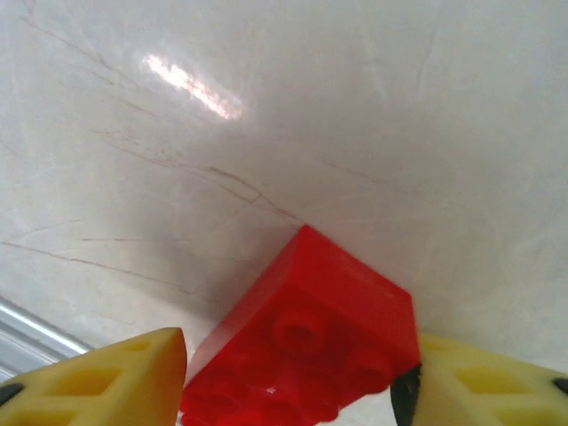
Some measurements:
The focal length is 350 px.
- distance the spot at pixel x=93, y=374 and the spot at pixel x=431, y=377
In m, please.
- ~0.067 m.
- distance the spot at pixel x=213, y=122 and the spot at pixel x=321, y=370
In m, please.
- ~0.057 m.
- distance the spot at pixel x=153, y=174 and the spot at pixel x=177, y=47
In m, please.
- ~0.029 m.
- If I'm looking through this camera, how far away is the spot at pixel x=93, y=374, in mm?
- ~70 mm.
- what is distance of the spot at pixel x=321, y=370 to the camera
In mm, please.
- ~75 mm.
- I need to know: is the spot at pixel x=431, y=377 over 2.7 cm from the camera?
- Yes.
